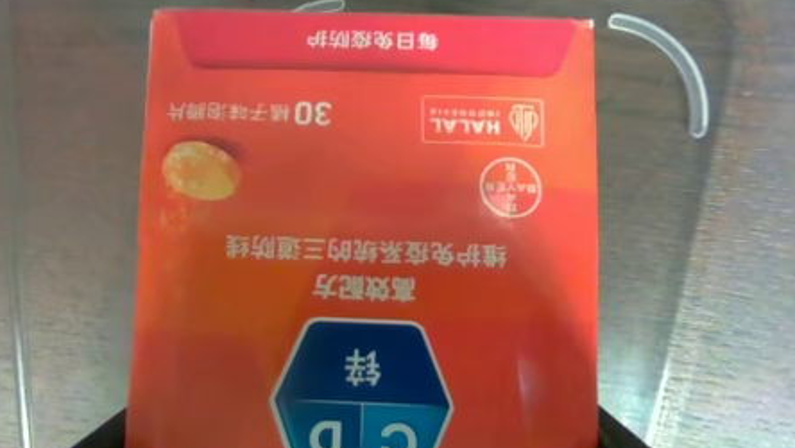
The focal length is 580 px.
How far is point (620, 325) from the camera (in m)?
0.138
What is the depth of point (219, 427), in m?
0.074
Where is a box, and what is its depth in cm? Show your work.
Position in the image: (364, 402)
Edge pixels: (138, 278), (597, 278)
Apparent size = 597 - 138 = 459 px
Real size ~ 6.0 cm
Distance from the camera = focal length * real size / apparent size = 580 * 6.0 / 459 = 7.6 cm
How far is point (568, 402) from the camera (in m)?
0.074
